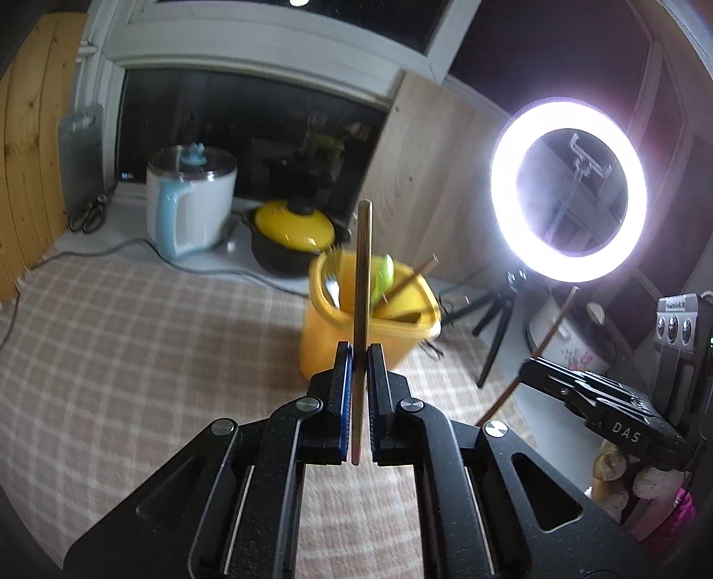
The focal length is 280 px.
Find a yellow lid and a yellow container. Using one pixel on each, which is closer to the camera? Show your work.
Yellow lid: pixel (295, 232), depth ≈ 41.7 cm
Yellow container: pixel (325, 326), depth ≈ 25.4 cm
Compare the depths: 25.4 < 41.7
Answer: yellow container
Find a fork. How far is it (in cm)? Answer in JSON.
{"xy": [330, 270], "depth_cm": 31.5}
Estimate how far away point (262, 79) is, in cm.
40.9
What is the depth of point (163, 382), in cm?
24.0
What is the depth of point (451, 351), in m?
0.467
